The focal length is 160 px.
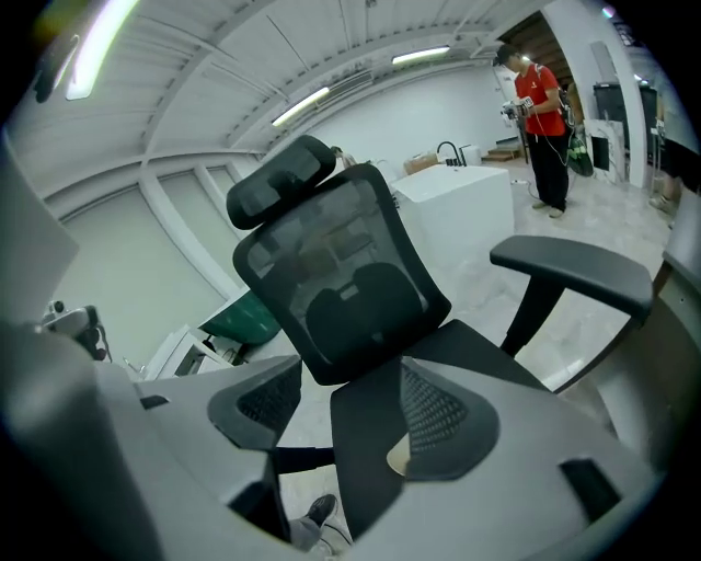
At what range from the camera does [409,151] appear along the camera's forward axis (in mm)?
3296

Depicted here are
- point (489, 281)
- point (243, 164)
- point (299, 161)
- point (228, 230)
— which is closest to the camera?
point (299, 161)

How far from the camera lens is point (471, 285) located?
3.326ft

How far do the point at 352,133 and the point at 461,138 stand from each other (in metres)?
2.689

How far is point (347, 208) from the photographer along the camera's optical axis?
453 mm

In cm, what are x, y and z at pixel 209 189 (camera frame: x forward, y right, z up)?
(201.9, -235.0, 145.3)

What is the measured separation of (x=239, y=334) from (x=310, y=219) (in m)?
1.538

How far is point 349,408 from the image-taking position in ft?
1.324

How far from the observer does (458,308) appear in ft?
3.091

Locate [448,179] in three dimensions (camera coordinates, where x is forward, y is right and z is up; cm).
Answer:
(116.7, 81.7, 83.3)

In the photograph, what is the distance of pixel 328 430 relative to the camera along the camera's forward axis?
2.404 ft

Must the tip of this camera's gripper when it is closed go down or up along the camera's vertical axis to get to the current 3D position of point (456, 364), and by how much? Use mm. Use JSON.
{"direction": "down", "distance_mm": 169}

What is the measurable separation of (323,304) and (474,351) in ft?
1.389

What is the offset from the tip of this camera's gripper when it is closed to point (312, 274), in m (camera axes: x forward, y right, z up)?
(0.352, -0.105, 0.060)

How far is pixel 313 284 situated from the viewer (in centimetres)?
45.8

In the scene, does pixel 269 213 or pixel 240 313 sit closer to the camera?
pixel 269 213

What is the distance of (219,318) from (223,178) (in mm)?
2972

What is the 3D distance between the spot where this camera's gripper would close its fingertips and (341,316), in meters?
0.353

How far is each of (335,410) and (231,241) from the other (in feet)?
9.564

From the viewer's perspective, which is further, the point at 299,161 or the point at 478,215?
the point at 478,215

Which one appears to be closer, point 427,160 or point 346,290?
point 346,290

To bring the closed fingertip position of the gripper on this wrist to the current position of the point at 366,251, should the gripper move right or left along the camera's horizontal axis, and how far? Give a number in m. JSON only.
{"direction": "right", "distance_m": 0.046}

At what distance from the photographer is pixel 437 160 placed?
2.842 meters

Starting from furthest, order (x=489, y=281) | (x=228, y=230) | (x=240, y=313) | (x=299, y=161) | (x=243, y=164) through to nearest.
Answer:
(x=243, y=164) → (x=228, y=230) → (x=240, y=313) → (x=489, y=281) → (x=299, y=161)

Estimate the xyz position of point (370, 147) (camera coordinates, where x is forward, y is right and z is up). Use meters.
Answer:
(3.333, 0.438, 3.096)

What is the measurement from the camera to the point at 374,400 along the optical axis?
394mm

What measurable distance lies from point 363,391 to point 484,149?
18.039 ft
